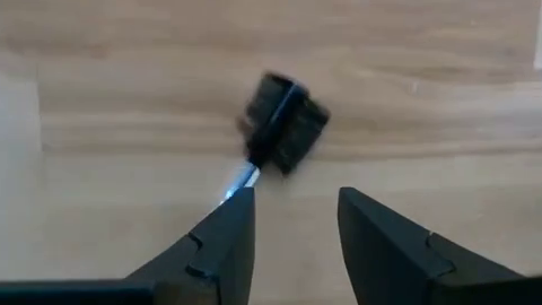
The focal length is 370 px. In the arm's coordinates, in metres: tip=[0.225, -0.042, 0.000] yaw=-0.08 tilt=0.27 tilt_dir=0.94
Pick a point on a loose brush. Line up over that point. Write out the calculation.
Loose brush: at (278, 128)
Spot straight below the gripper: (291, 185)
Error right in the image ≈ -0.006 m
Error up in the image ≈ 0.021 m
Image right, in the arm's axes = (cos(yaw), sin(yaw)) = (cos(-0.08), sin(-0.08)) = (0.997, -0.080)
Image up, in the arm's axes = (-sin(yaw), cos(yaw)) = (0.080, 0.997)
Move = error right × image right + error up × image up = -0.006 × (0.997, -0.080) + 0.021 × (0.080, 0.997) = (-0.004, 0.021) m
Goal = tip + move = (0.225, -0.042) + (-0.004, 0.021) = (0.221, -0.021) m
Length of the move = √((-0.004)² + 0.021²) = 0.021 m
Already lined up (within 0.02 m)? 0.021 ≥ 0.02, so no
